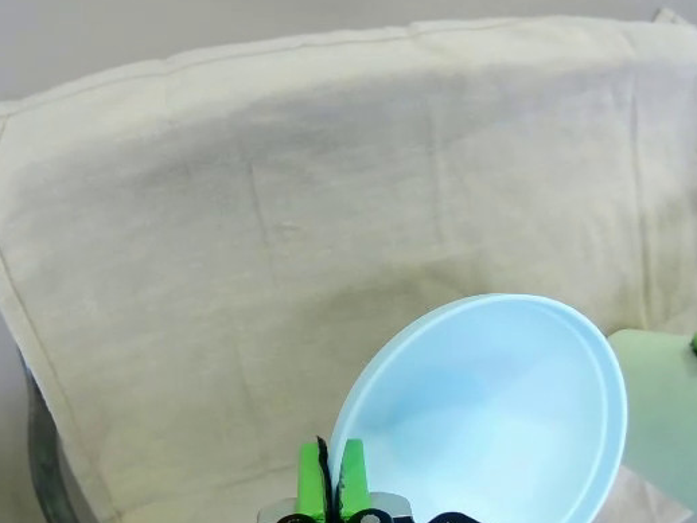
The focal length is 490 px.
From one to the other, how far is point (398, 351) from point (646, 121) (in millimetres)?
221

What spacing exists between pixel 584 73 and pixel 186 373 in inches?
9.42

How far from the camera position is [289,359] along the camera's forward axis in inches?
7.55

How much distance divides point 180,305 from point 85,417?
6.2 cm

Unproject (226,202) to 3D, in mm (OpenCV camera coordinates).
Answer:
(-47, -23, 184)

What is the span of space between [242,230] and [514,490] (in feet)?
0.461

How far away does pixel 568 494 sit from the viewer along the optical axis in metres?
0.150

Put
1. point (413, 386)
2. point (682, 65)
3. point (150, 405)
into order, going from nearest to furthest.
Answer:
point (413, 386), point (150, 405), point (682, 65)

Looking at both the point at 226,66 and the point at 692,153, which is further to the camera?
the point at 692,153

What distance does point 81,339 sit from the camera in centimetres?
16.7

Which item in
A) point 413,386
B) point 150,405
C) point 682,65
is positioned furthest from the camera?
point 682,65

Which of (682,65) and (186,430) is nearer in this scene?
(186,430)

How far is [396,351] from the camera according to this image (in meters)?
0.128

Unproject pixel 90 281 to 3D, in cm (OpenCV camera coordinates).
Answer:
(-9.8, 0.7, 16.8)

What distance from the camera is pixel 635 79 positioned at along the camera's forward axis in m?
0.231

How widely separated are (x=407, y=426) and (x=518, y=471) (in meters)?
0.046

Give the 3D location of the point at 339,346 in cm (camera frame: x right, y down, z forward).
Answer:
(-0.3, 3.5, 19.8)

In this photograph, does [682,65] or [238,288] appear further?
[682,65]

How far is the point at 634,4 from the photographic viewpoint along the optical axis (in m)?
0.270

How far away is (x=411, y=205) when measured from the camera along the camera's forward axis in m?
0.209

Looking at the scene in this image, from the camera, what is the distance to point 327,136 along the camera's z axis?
0.192m

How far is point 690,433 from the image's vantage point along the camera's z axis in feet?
0.482

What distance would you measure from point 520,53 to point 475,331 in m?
0.153
